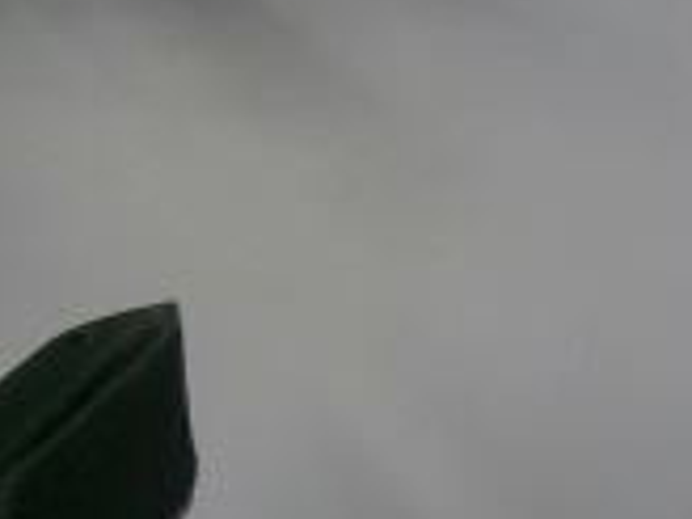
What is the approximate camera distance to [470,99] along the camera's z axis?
0.939ft

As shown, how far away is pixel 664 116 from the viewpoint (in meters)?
0.266

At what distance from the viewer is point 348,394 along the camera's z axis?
8.28 inches

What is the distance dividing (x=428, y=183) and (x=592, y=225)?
4.9 centimetres

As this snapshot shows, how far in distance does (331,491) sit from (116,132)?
0.508 feet

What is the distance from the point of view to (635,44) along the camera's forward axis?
0.294m

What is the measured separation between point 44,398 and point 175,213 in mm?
192

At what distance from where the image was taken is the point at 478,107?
282 millimetres

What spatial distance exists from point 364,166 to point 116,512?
0.197 metres

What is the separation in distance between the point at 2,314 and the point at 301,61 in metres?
0.128

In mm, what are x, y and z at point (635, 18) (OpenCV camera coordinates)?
(99, -82, 305)

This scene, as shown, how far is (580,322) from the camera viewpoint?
8.43 inches

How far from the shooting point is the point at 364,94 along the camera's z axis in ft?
0.969

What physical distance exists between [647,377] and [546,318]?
0.029m

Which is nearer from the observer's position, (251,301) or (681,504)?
(681,504)

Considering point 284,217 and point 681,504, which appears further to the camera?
point 284,217

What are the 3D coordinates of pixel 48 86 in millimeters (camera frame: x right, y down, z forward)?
(-97, -57, 325)

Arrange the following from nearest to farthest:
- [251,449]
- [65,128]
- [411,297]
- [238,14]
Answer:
[251,449] → [411,297] → [65,128] → [238,14]

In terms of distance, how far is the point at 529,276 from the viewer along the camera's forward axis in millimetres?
228

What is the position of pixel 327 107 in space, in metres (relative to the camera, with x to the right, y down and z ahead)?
(-0.005, -0.047, 0.293)

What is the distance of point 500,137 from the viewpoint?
0.270m

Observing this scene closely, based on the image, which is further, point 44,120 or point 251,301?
point 44,120

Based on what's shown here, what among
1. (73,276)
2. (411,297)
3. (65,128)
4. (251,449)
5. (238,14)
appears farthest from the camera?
(238,14)
